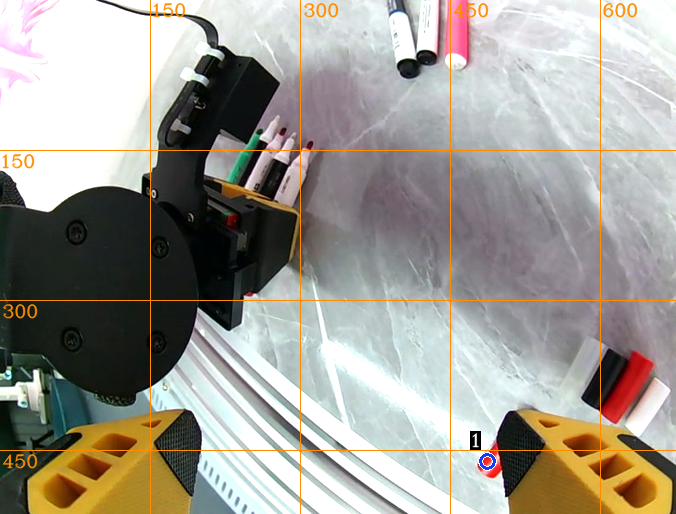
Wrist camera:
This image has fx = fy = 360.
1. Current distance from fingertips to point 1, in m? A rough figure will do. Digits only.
0.13
